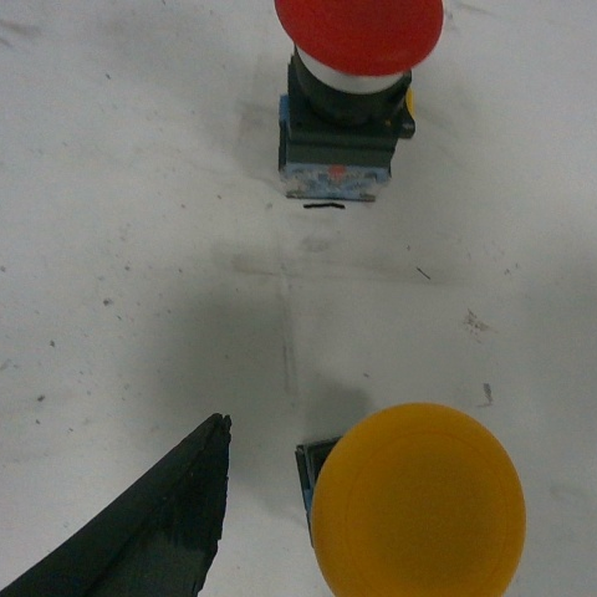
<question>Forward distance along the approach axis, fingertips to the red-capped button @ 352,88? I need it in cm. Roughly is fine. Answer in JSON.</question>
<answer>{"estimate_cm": 6}</answer>
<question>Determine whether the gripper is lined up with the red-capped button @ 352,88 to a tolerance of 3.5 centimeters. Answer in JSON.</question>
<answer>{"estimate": false}</answer>
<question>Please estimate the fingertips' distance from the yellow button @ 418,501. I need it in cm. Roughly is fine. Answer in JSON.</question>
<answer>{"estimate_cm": 2}</answer>
